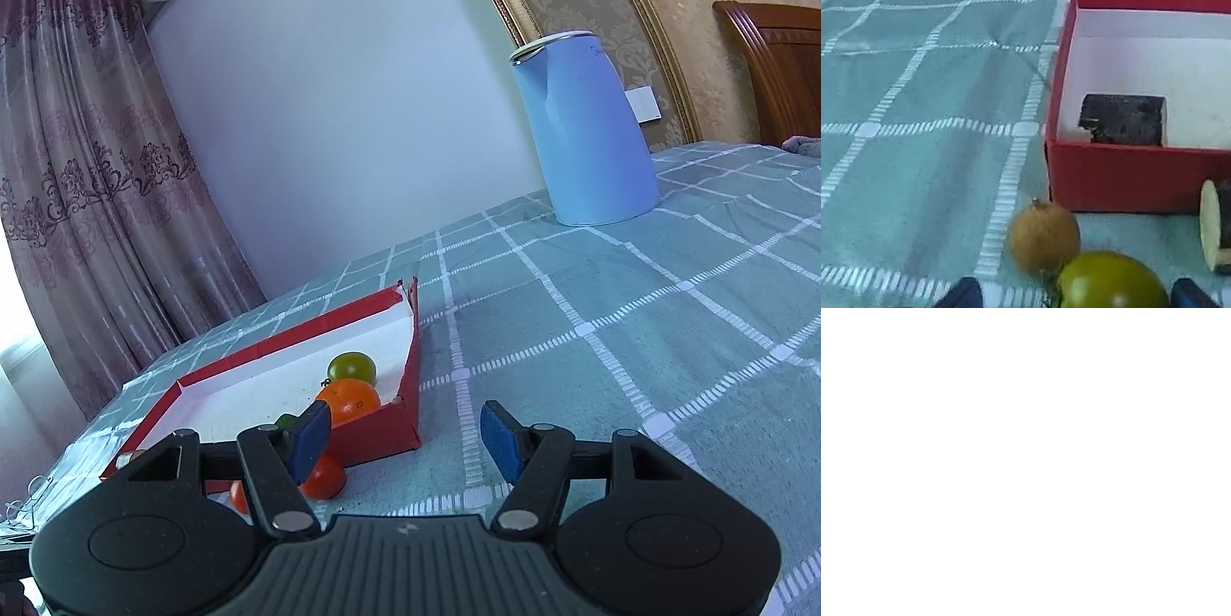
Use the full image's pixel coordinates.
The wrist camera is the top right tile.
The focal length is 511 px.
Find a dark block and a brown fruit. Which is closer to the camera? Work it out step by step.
Dark block: at (1124, 118), depth ≈ 19.5 cm
Brown fruit: at (1043, 237), depth ≈ 16.3 cm
Comparison: 16.3 < 19.5
Closer to the camera: brown fruit
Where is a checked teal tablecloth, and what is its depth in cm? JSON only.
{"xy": [854, 141], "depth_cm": 24.4}
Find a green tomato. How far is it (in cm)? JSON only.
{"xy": [1111, 305], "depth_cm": 13.1}
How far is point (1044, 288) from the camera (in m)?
0.17
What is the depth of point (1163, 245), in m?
0.18
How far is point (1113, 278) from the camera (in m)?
0.14
